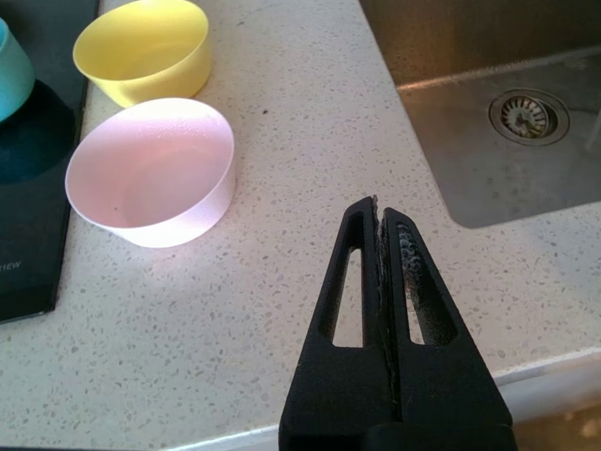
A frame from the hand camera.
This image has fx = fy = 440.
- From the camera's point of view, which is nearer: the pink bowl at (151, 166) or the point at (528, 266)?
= point at (528, 266)
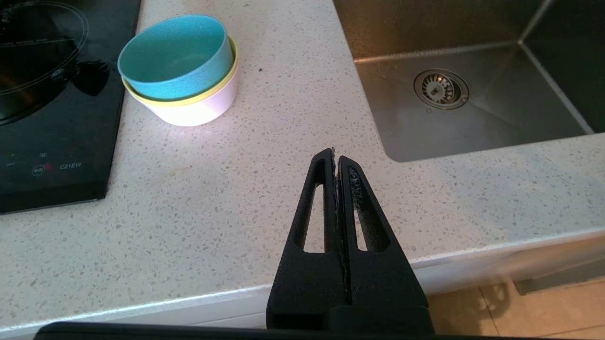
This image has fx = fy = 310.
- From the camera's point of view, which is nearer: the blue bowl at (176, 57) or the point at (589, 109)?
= blue bowl at (176, 57)
